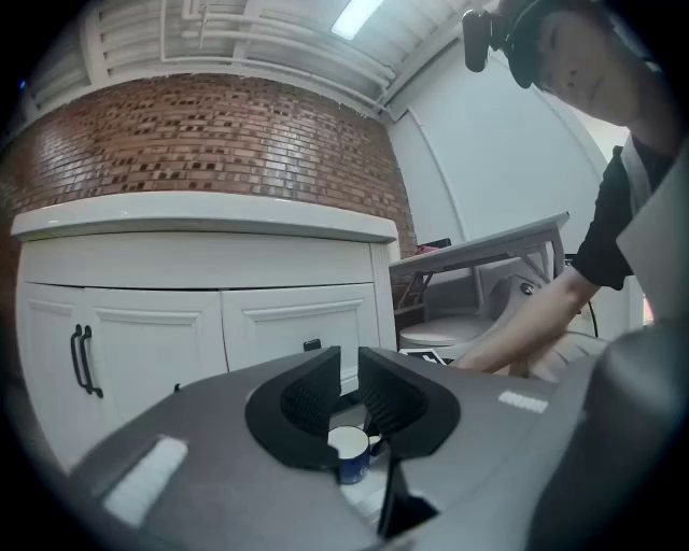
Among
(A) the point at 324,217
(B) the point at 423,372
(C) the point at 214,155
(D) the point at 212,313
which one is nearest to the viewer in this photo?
(B) the point at 423,372

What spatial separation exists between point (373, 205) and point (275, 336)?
43.79 inches

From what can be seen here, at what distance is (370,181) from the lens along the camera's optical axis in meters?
1.163

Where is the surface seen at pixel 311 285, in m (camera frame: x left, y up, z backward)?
(0.062, -0.022, -0.290)

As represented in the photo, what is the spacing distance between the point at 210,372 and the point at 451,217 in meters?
1.480

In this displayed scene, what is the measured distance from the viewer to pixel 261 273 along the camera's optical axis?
250mm

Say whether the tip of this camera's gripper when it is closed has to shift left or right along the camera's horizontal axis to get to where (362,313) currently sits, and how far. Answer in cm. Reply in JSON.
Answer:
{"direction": "right", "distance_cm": 2.6}

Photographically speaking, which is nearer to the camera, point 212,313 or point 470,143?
point 212,313

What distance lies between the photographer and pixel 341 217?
0.996 ft

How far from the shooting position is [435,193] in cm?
117.0

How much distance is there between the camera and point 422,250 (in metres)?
0.596

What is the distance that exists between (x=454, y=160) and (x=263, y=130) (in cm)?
143.0

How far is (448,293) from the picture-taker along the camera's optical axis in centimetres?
98.2

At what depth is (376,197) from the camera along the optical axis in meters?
1.156

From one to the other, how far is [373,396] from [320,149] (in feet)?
4.326

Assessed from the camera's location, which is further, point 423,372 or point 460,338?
point 460,338

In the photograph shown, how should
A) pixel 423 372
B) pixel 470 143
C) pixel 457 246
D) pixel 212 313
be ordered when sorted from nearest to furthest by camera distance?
pixel 423 372
pixel 212 313
pixel 457 246
pixel 470 143

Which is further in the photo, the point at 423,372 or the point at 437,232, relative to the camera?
the point at 437,232

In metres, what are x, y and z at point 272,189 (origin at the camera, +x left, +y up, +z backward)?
(0.389, 0.448, -0.770)

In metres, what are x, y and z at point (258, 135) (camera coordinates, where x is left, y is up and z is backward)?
(0.545, 0.872, -0.762)

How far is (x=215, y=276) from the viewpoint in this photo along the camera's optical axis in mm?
214

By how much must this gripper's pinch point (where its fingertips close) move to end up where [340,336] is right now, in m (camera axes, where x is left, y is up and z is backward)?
(0.018, -0.068, -0.192)

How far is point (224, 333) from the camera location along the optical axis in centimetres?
20.6

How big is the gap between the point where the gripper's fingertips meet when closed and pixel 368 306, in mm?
237

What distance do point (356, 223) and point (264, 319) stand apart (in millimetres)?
246

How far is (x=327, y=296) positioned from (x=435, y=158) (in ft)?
5.105

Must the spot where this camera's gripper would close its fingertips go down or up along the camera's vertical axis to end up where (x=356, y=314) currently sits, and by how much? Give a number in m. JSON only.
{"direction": "down", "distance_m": 0.031}
